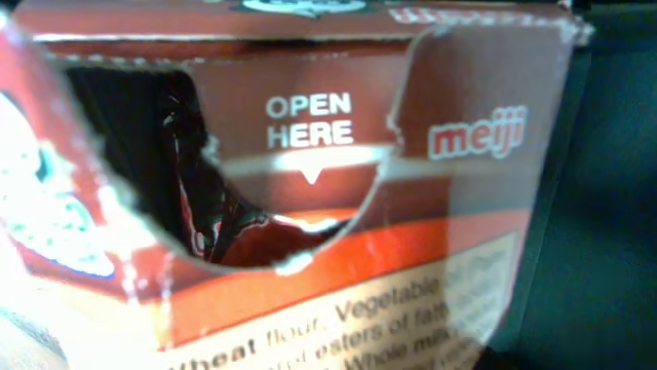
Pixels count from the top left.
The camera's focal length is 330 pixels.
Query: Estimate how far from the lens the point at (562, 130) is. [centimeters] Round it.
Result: About 16cm.
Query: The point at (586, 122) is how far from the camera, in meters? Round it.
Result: About 0.16m.
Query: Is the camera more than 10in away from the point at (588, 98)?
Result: No.
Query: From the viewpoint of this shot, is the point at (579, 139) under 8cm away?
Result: No.
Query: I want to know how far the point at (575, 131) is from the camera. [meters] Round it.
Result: About 0.16m.
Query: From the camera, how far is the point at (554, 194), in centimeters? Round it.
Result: About 17cm.
